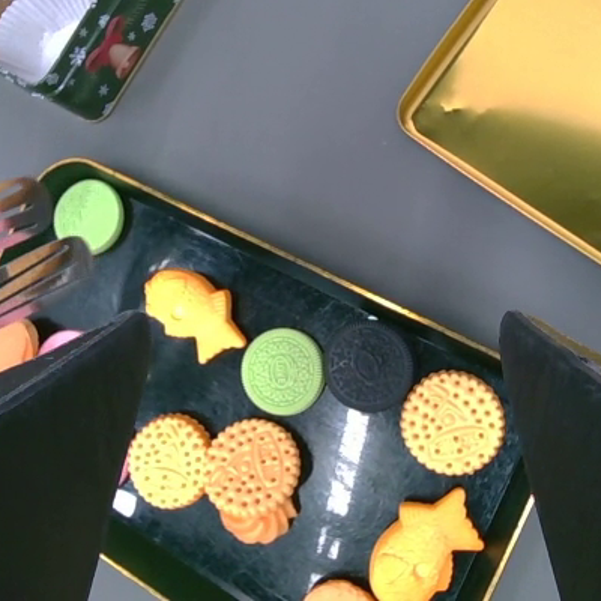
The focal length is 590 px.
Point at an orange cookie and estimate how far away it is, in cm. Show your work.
Position in the image: (453, 416)
Opposite edges: (453, 371), (453, 475)
Size in pixels = 475 − 371 = 104 px
True size ≈ 4.8 cm
Distance from the camera = focal length × true size / size in pixels = 590 × 4.8 / 104 = 27.2 cm
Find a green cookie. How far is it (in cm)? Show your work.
Position in the image: (283, 367)
Opposite edges: (283, 328), (283, 415)
Size in pixels = 415 − 328 = 87 px
True size ≈ 4.4 cm
Distance from the camera = focal length × true size / size in pixels = 590 × 4.4 / 87 = 29.8 cm
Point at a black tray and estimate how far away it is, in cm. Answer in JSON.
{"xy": [359, 472], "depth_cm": 29.6}
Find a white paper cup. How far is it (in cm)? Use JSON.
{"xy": [35, 29], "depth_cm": 34.7}
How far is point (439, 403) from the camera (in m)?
0.282
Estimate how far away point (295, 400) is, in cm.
30.0
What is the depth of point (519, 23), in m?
0.312
